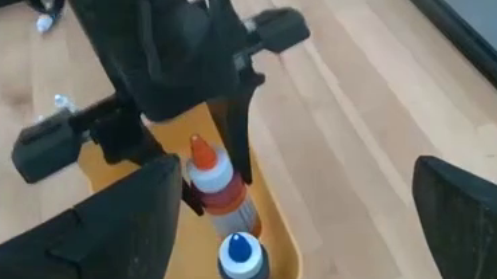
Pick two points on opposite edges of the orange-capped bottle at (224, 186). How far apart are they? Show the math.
Real span ~ 2.8 cm
Edge pixels: (201, 198), (240, 178)
Span in pixels = sqrt((240 - 201)**2 + (198 - 178)**2) = 44 px
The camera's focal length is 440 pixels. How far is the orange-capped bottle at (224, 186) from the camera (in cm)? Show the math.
Distance from the camera = focal length * real span / span in pixels = 440 * 2.8 / 44 = 28.0 cm
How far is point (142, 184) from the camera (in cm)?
8.6
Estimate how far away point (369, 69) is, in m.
0.495
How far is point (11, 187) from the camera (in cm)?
43.5
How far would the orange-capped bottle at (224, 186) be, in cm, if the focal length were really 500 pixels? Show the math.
Distance from the camera = focal length * real span / span in pixels = 500 * 2.8 / 44 = 31.8 cm
